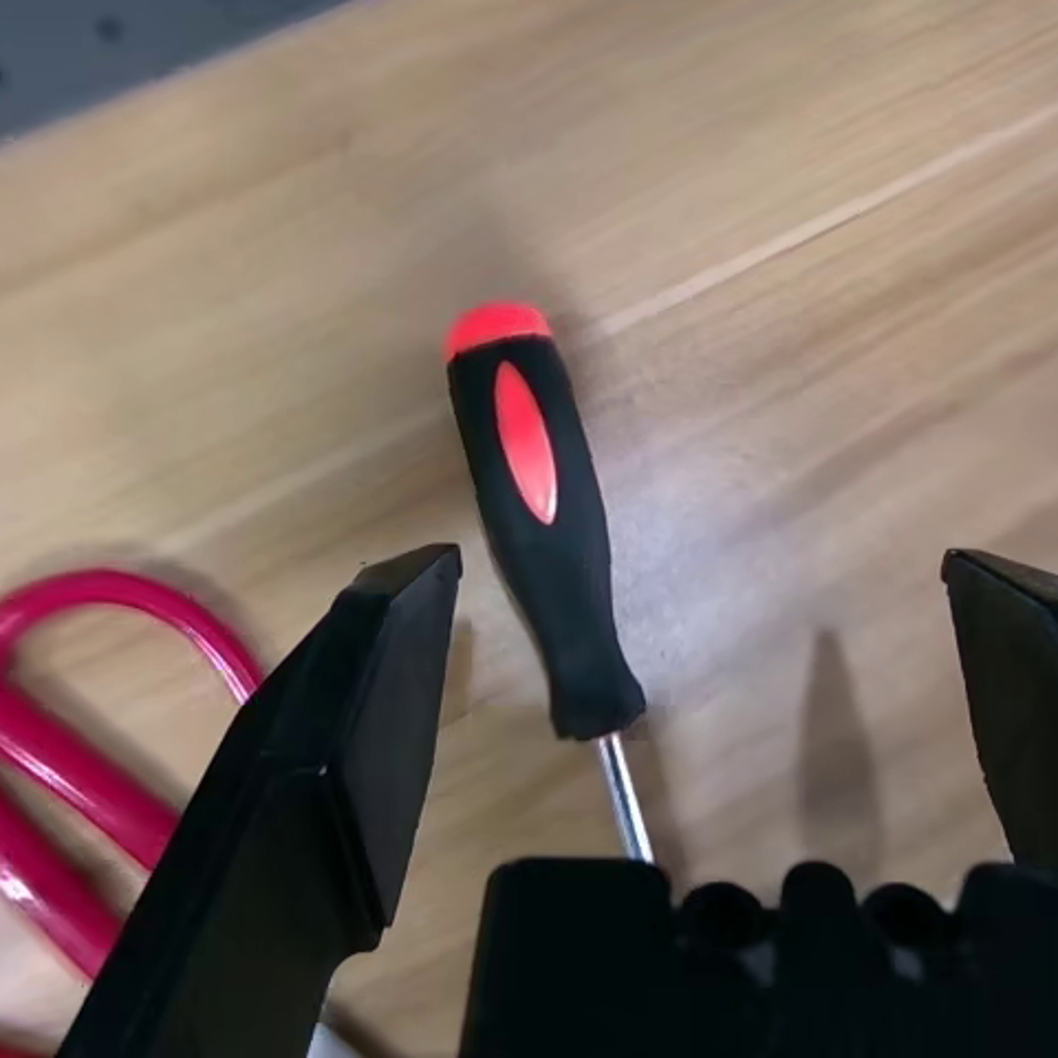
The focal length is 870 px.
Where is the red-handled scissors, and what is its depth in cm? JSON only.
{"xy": [31, 748], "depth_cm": 16.2}
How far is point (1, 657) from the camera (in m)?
0.17
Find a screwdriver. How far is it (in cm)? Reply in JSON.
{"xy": [541, 532], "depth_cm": 16.4}
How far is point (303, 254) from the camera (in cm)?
18.9
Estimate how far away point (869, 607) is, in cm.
18.0
